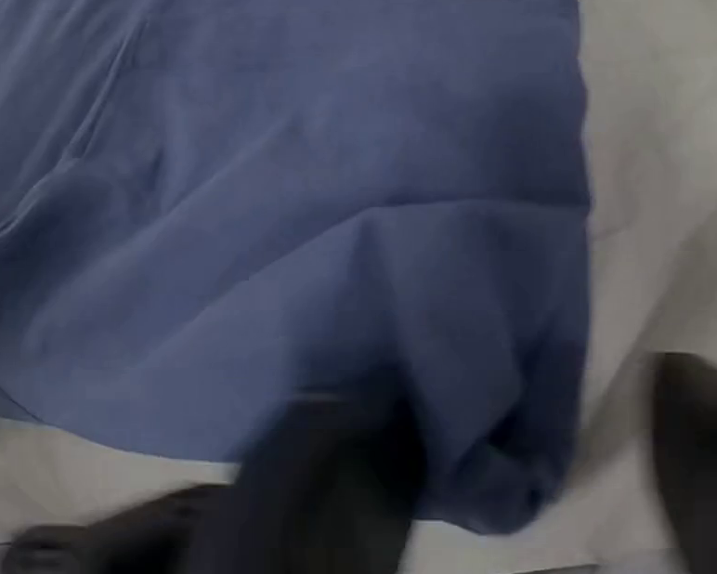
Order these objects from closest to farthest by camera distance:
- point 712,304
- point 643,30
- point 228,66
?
1. point 712,304
2. point 643,30
3. point 228,66

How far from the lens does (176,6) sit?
0.207 m

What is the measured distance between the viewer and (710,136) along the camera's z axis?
0.425 feet

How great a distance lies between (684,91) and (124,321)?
0.246 m

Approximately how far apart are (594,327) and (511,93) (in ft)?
0.242

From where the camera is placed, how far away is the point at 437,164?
0.485 feet

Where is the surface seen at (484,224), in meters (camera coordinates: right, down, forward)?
(0.041, -0.020, 0.170)

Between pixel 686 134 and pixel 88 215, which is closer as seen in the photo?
pixel 686 134

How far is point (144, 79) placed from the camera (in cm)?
20.1

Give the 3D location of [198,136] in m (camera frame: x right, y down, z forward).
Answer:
(-0.059, -0.049, 0.182)

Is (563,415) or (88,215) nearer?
(563,415)

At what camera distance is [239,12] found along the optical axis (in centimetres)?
19.5

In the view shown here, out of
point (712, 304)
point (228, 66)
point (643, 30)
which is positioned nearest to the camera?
point (712, 304)

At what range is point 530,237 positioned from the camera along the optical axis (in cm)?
14.7

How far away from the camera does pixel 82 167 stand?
196 millimetres

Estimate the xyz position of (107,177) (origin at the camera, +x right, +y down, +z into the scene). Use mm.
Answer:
(-98, -34, 191)

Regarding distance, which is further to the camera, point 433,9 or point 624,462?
point 433,9

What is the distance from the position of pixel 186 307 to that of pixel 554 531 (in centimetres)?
16.6

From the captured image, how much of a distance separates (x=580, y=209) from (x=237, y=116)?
0.120m

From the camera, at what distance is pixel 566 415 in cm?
13.0

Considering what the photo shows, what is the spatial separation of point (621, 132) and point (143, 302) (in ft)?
0.681

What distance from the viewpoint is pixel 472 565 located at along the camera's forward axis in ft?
0.455

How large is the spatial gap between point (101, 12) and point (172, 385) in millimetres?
171
